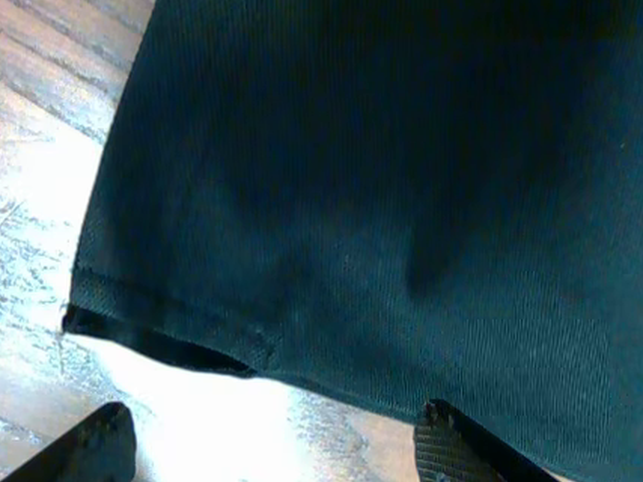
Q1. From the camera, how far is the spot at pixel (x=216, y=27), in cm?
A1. 9.5 cm

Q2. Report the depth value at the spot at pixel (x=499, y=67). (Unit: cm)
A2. 10.5 cm

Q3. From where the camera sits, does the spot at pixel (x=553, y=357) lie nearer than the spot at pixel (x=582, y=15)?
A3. No

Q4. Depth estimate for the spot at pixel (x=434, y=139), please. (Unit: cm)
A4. 10.8 cm

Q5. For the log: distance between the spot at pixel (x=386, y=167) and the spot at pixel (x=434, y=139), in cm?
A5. 1.2 cm

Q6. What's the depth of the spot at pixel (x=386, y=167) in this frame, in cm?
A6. 10.8 cm

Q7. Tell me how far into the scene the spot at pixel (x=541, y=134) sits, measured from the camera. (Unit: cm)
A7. 11.1 cm

